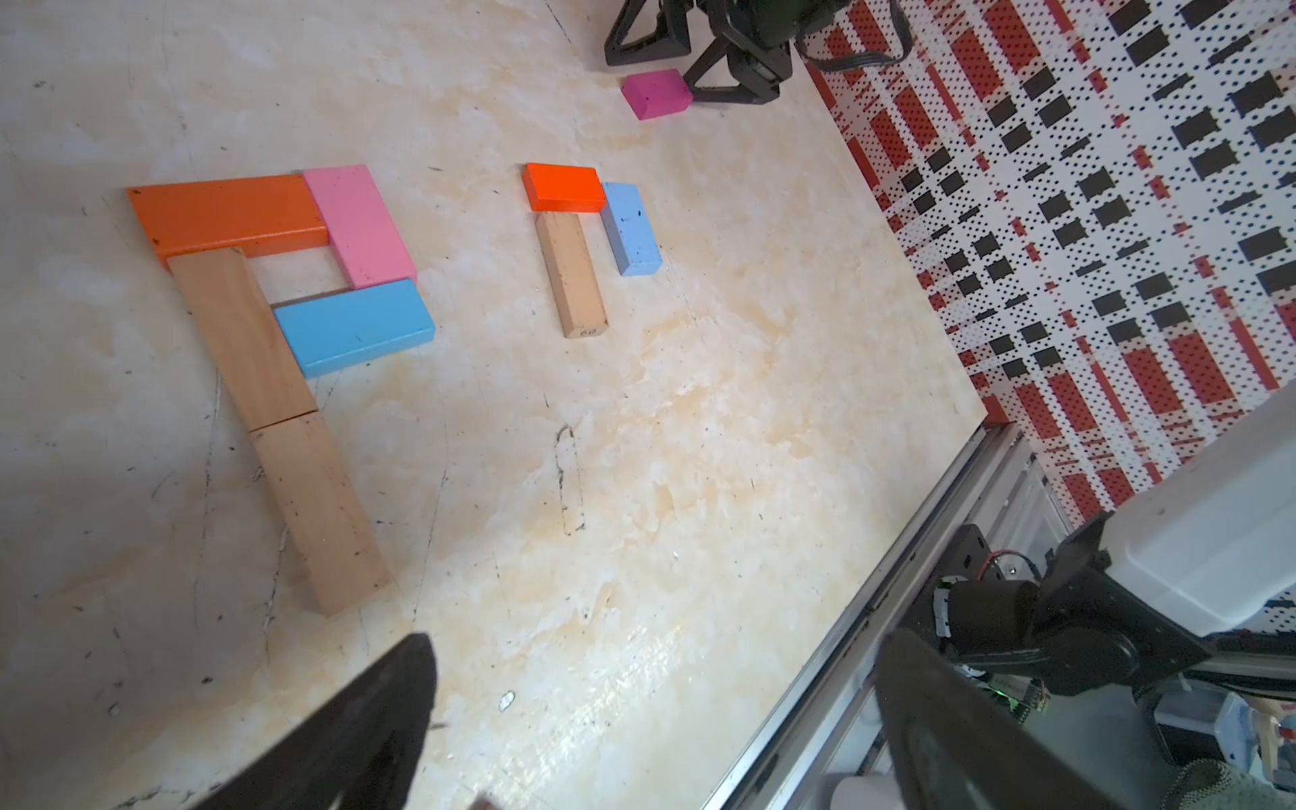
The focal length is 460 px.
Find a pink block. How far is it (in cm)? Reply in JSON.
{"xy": [361, 224], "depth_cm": 22.3}
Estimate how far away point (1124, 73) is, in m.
0.41
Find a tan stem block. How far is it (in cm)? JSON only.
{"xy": [575, 275], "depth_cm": 28.1}
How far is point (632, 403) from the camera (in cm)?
29.1
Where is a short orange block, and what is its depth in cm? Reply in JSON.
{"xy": [563, 185], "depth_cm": 29.8}
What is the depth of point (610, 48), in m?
0.33
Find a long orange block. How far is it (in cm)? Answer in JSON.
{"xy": [228, 214], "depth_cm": 19.6}
